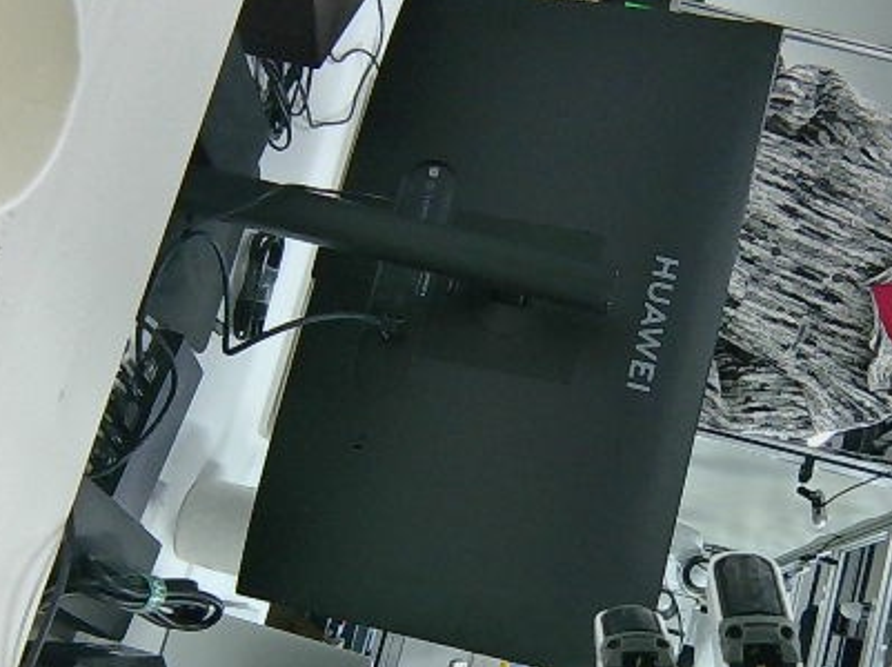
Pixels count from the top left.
* **the black Huawei monitor est. width:** 32 centimetres
* **the black Huawei monitor len:** 53 centimetres
* **the black Huawei monitor depth value:** 76 centimetres
